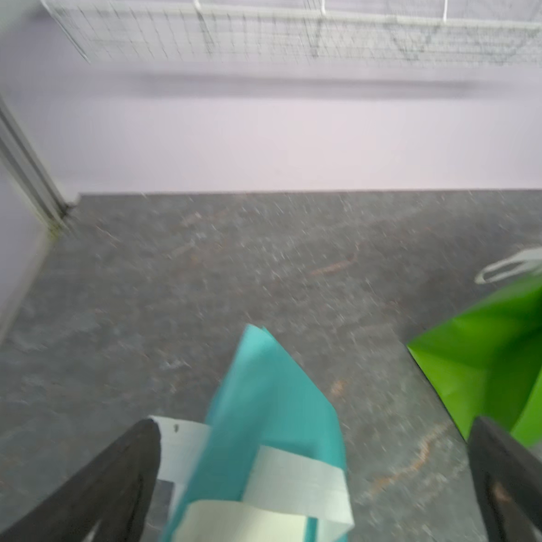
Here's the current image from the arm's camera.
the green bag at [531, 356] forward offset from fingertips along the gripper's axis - 14.5 cm
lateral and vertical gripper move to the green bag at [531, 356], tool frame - 19.7 cm to the right and 10.5 cm down
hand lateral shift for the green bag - 19.7 cm to the right
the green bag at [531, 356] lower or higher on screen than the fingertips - higher
